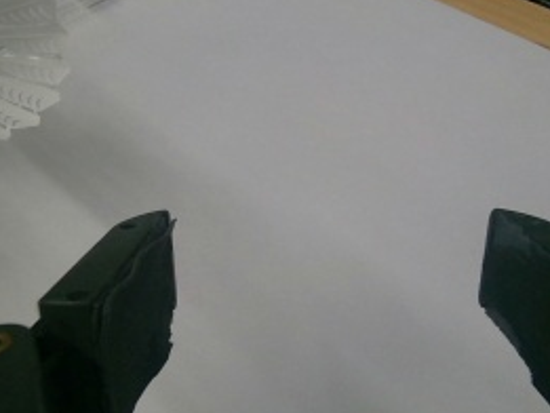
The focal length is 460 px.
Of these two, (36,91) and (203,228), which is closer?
(36,91)

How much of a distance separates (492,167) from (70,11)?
1.044 feet

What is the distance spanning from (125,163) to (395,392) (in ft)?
0.605

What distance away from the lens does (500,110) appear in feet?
0.985

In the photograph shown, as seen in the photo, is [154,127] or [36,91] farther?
[154,127]

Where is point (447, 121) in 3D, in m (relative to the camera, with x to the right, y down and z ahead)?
(0.112, -0.055, 0.292)

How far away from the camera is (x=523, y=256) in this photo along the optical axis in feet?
0.274

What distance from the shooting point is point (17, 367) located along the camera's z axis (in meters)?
0.059

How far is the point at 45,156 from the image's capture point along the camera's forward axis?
26.3 cm

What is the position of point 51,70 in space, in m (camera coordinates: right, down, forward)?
(-0.085, -0.052, 0.176)

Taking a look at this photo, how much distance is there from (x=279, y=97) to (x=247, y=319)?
0.500 feet

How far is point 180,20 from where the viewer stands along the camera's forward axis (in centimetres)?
34.7

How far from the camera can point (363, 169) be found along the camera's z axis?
0.871ft

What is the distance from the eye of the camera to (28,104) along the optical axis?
0.573ft

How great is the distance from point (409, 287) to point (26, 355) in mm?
189

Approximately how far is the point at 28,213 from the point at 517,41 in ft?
1.181

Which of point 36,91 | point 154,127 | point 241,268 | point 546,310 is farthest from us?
point 154,127

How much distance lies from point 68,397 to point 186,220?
6.84 inches

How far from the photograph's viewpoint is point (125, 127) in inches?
10.97

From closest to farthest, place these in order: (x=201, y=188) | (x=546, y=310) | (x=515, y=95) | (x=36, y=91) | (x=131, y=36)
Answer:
(x=546, y=310) → (x=36, y=91) → (x=201, y=188) → (x=515, y=95) → (x=131, y=36)

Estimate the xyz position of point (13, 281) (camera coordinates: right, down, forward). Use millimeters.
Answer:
(-122, 35, 217)

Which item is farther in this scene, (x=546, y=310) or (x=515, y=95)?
(x=515, y=95)

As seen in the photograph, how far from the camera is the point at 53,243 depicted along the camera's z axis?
0.755 feet
